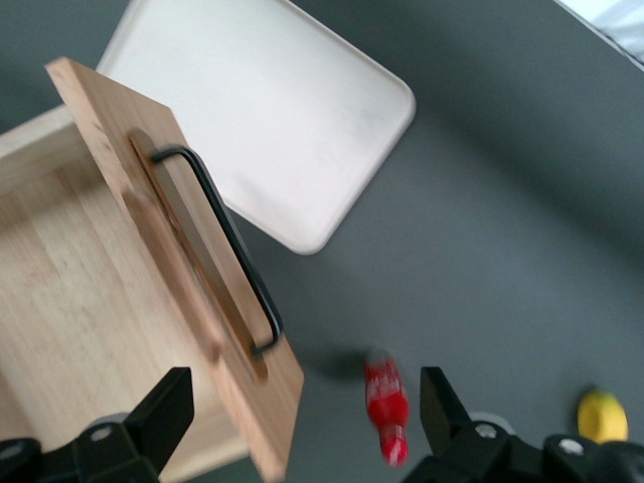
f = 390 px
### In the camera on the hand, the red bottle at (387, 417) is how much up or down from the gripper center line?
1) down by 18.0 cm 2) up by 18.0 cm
1) down by 18.0 cm

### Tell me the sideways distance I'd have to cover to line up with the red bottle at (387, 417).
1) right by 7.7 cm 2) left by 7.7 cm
1) right by 7.7 cm

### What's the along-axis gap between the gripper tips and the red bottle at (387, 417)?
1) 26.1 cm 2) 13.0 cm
1) 26.1 cm

